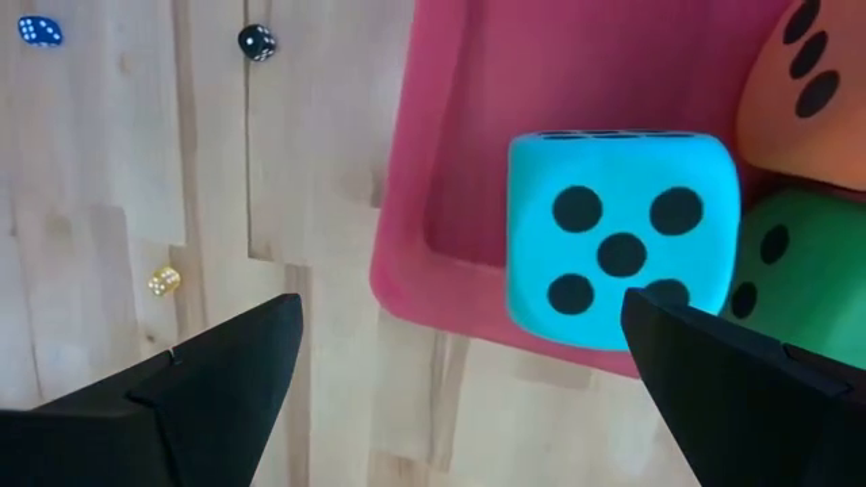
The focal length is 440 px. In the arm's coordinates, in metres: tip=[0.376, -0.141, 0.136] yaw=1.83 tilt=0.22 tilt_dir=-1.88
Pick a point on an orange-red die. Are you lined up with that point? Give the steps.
Orange-red die: pixel (801, 117)
Spot straight below the gripper: (497, 215)
Gap right in the picture ≈ 0.110 m
Gap up in the picture ≈ 0.051 m
Picture right, in the arm's axes = (cos(yaw), sin(yaw)) = (cos(1.83), sin(1.83)) = (-0.256, 0.967)
Picture up, in the arm's axes = (-sin(yaw), cos(yaw)) = (-0.967, -0.256)
Move = gap right * picture right + gap up * picture up = 0.110 * (-0.256, 0.967) + 0.051 * (-0.967, -0.256) = (-0.077, 0.093) m
Goal = tip + move = (0.376, -0.141) + (-0.077, 0.093) = (0.299, -0.048) m
Length of the move = sqrt((-0.077)^2 + 0.093^2) = 0.121 m
Lined up (within 0.02 m)? 0.121 >= 0.02, so no
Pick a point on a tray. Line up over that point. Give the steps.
Tray: pixel (548, 65)
Spot straight below the gripper: (497, 215)
Gap right in the picture ≈ 0.023 m
Gap up in the picture ≈ 0.078 m
Picture right, in the arm's axes = (cos(yaw), sin(yaw)) = (cos(1.83), sin(1.83)) = (-0.256, 0.967)
Picture up, in the arm's axes = (-sin(yaw), cos(yaw)) = (-0.967, -0.256)
Move = gap right * picture right + gap up * picture up = 0.023 * (-0.256, 0.967) + 0.078 * (-0.967, -0.256) = (-0.081, 0.002) m
Goal = tip + move = (0.376, -0.141) + (-0.081, 0.002) = (0.295, -0.139) m
Length of the move = sqrt((-0.081)^2 + 0.002^2) = 0.081 m
Lined up before moving (within 0.02 m)? 0.081 >= 0.02, so no
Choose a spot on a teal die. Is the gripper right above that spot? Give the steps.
Teal die: pixel (624, 195)
Spot straight below the gripper: (497, 215)
Gap right in the picture ≈ 0.047 m
Gap up in the picture ≈ 0.024 m
Picture right, in the arm's axes = (cos(yaw), sin(yaw)) = (cos(1.83), sin(1.83)) = (-0.256, 0.967)
Picture up, in the arm's axes = (-sin(yaw), cos(yaw)) = (-0.967, -0.256)
Move = gap right * picture right + gap up * picture up = 0.047 * (-0.256, 0.967) + 0.024 * (-0.967, -0.256) = (-0.035, 0.039) m
Goal = tip + move = (0.376, -0.141) + (-0.035, 0.039) = (0.341, -0.102) m
Length of the move = sqrt((-0.035)^2 + 0.039^2) = 0.052 m
Lined up (within 0.02 m)? 0.052 >= 0.02, so no
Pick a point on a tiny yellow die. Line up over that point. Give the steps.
Tiny yellow die: pixel (164, 283)
Spot straight below the gripper: (497, 215)
Gap right in the picture ≈ -0.210 m
Gap up in the picture ≈ -0.049 m
Picture right, in the arm's axes = (cos(yaw), sin(yaw)) = (cos(1.83), sin(1.83)) = (-0.256, 0.967)
Picture up, in the arm's axes = (-sin(yaw), cos(yaw)) = (-0.967, -0.256)
Move = gap right * picture right + gap up * picture up = -0.210 * (-0.256, 0.967) + (-0.049) * (-0.967, -0.256) = (0.101, -0.191) m
Goal = tip + move = (0.376, -0.141) + (0.101, -0.191) = (0.477, -0.332) m
Length of the move = sqrt(0.101^2 + (-0.191)^2) = 0.216 m
Lined up before moving (within 0.02 m)? 0.216 >= 0.02, so no
